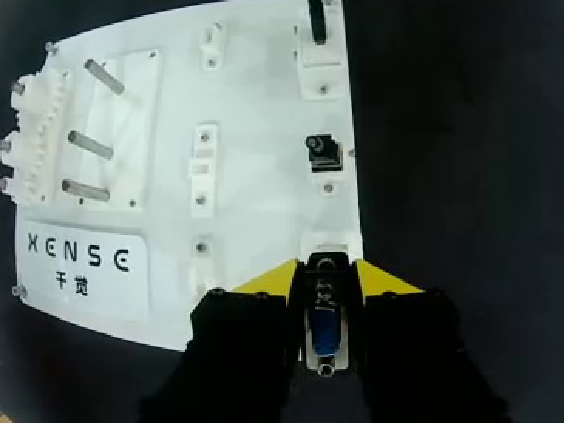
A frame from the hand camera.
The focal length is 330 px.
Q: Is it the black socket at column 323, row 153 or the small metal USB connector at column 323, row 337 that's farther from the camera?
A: The black socket.
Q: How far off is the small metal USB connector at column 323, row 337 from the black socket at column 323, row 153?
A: About 10.0cm.
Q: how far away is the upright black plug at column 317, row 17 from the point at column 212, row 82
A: About 8.8cm.
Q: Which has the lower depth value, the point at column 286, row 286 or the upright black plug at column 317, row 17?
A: The point at column 286, row 286.
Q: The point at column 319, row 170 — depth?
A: About 17.7cm.
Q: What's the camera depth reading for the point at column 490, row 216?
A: About 17.5cm.
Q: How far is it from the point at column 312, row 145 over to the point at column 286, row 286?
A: About 9.6cm.
